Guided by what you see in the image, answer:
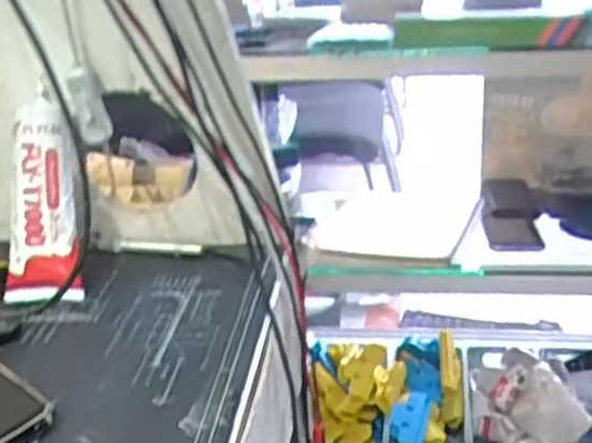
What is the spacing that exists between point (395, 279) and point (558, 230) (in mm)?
235

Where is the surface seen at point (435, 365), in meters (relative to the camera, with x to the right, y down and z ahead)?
(0.207, 0.214, 1.210)

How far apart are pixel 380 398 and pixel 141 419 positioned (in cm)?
69.2

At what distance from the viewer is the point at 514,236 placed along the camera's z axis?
113.5 cm

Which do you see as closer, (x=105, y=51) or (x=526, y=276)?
(x=105, y=51)

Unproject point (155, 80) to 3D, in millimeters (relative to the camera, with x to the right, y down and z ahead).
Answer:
(-106, -107, 628)

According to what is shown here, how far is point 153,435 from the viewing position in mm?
468

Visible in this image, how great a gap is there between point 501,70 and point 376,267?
0.980 feet

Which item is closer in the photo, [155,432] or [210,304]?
[155,432]

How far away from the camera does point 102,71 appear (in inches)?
25.27

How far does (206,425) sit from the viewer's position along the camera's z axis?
0.474 m

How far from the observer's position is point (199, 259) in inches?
26.13

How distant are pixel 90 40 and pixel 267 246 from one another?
0.206 meters

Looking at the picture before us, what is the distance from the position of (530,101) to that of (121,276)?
0.904m

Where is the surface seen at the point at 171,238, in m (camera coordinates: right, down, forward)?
(-0.103, 0.014, 0.690)

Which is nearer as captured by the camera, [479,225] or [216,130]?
[216,130]

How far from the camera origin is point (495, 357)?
1249 mm

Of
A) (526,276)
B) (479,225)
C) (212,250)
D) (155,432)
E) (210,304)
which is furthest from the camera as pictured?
(479,225)

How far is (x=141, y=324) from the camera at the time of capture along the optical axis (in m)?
0.582

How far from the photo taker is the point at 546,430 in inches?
40.46

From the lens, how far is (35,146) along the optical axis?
2.035ft

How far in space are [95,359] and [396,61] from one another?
25.88 inches

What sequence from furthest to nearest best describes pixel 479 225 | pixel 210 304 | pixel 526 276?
1. pixel 479 225
2. pixel 526 276
3. pixel 210 304
